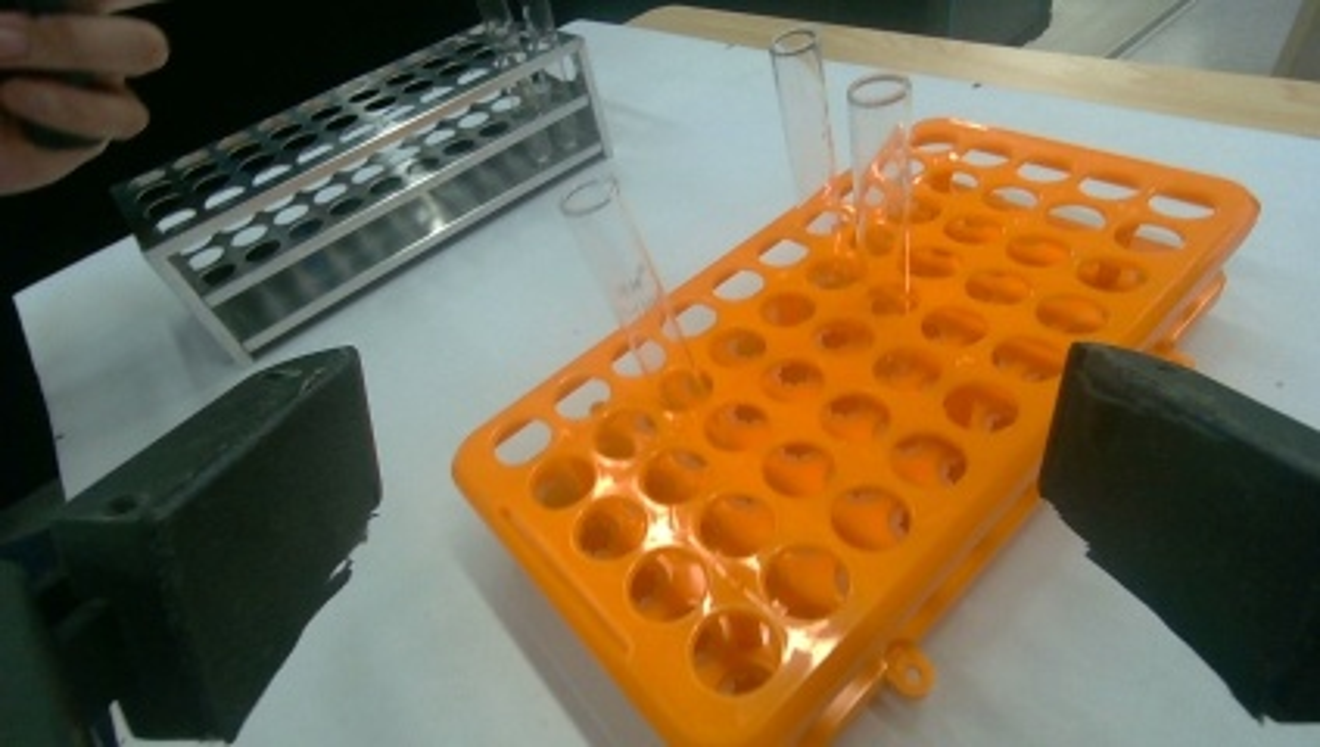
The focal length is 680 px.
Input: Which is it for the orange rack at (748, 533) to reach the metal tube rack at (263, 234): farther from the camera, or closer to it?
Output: farther
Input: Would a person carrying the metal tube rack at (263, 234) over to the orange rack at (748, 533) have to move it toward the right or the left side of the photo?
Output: right
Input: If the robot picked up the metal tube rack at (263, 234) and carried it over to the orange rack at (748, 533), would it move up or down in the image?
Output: down
